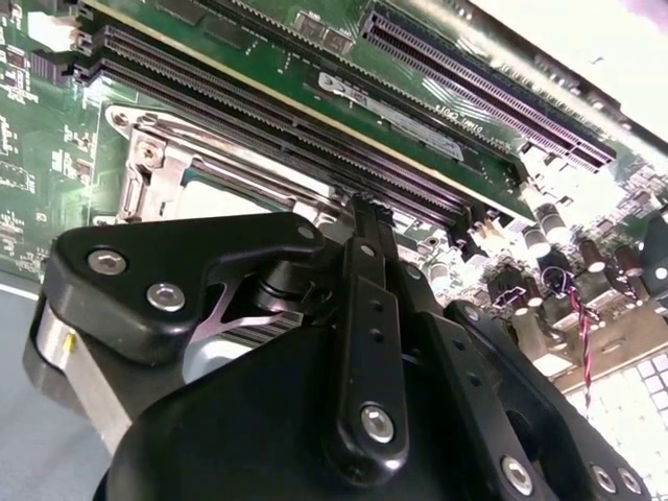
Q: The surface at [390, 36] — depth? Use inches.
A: 4.2 inches
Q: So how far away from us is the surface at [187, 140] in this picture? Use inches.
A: 5.6 inches
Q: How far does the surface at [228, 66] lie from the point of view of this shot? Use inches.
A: 3.7 inches
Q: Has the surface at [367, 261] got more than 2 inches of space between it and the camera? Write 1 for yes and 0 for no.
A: 1
